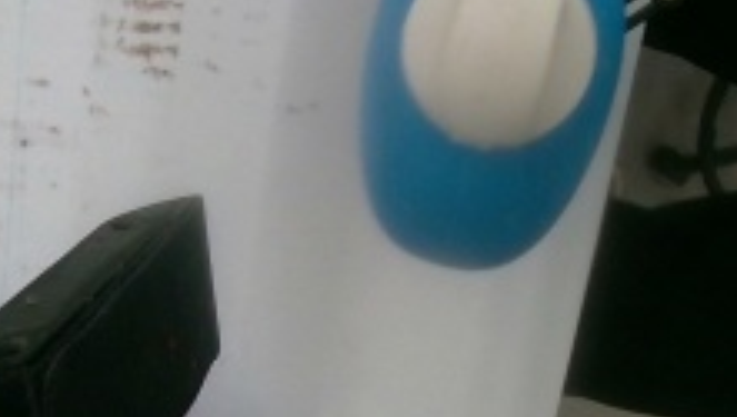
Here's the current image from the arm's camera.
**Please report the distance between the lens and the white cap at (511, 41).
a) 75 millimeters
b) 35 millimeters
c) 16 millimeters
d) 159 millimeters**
d

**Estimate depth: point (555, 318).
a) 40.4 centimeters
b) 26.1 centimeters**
a

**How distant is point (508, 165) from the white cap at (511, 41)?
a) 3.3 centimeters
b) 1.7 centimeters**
a

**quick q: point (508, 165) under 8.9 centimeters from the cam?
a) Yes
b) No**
b

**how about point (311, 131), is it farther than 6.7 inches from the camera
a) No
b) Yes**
b

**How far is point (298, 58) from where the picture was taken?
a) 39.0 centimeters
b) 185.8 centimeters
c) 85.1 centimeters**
a

